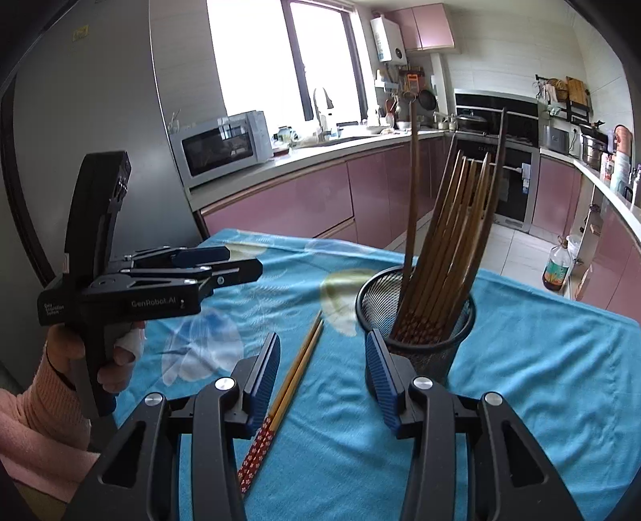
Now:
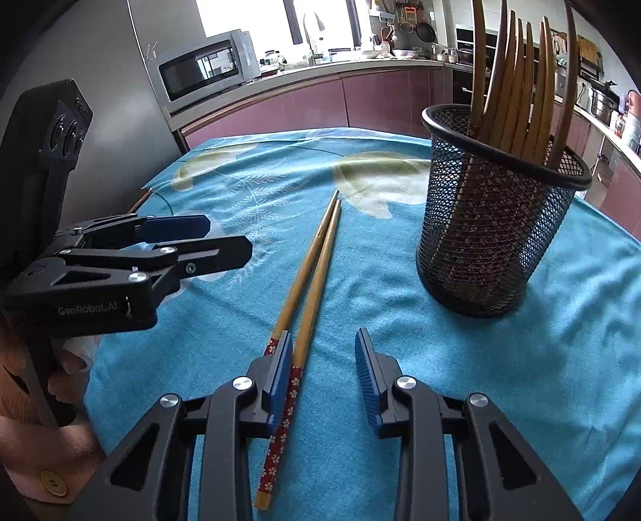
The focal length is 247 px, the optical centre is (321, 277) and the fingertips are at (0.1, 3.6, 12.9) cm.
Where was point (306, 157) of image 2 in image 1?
[302, 271]
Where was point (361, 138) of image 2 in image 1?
[346, 254]
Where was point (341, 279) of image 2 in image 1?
[314, 380]
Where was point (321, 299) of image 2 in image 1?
[297, 390]
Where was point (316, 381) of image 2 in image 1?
[291, 439]
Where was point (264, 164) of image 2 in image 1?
[270, 273]
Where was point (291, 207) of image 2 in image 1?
[287, 321]
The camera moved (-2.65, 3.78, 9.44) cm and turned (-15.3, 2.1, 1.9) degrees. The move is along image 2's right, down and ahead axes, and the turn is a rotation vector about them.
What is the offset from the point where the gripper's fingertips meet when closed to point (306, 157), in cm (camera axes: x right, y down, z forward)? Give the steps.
Match in image 1: (302, 271)
Lens distortion: too large to triangulate
Depth ≈ 28.0 cm
Right of the camera ≈ -1.9 cm
Down from the camera ≈ -14.9 cm
From the fingertips = (right, down, depth) - fingertips = (-1.9, -14.9, 28.0) - (0.1, 3.6, 12.9) = (-2.0, -18.5, 15.1) cm
Between the fingers? no
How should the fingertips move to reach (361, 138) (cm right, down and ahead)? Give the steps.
Match in image 1: (346, 254)
Lens distortion: too large to triangulate
Depth ≈ 27.9 cm
Right of the camera ≈ 5.1 cm
Down from the camera ≈ -18.0 cm
From the fingertips = (right, down, depth) - fingertips = (5.1, -18.0, 27.9) - (0.1, 3.6, 12.9) = (5.0, -21.6, 15.0) cm
Between the fingers? no
